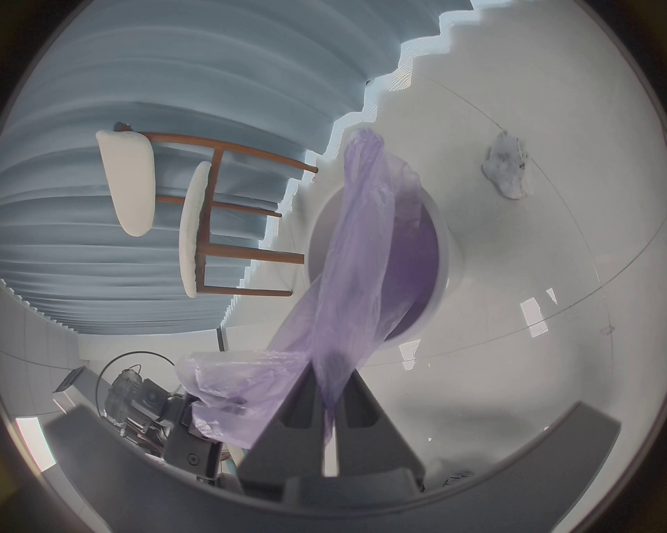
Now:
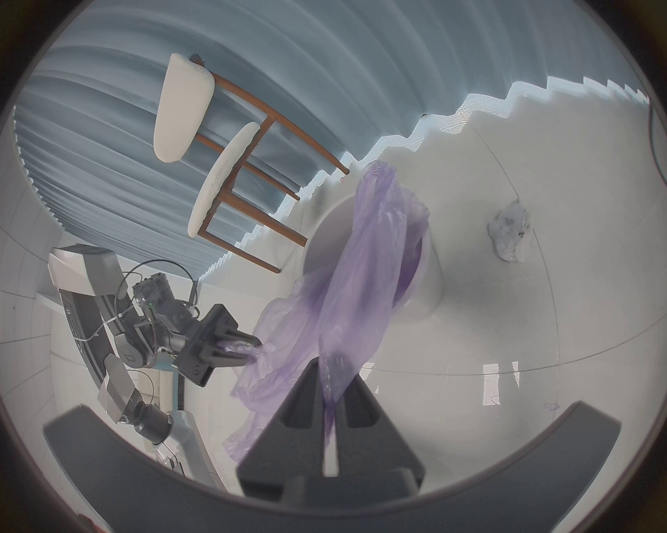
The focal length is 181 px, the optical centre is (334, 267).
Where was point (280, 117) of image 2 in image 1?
[228, 145]
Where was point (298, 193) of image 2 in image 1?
[278, 209]
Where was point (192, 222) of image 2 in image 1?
[186, 284]
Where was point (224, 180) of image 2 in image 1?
[196, 234]
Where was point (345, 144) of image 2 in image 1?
[303, 144]
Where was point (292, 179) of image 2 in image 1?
[266, 199]
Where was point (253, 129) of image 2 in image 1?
[205, 169]
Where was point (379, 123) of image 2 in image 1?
[326, 108]
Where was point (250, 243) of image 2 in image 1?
[253, 275]
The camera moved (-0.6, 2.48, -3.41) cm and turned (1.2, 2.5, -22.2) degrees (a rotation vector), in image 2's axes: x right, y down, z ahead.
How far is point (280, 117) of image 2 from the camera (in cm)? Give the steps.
Match in image 1: (228, 145)
Lens distortion: too large to triangulate
Estimated depth: about 48.9 cm
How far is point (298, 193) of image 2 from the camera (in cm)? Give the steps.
Match in image 1: (278, 209)
Lens distortion: small
Corrected for the turn = (278, 209) rotated by (-1.2, -2.5, 22.2) degrees = (296, 194)
Shift in x = 296 - 298 = -2 px, too small to triangulate
Estimated depth: about 93.7 cm
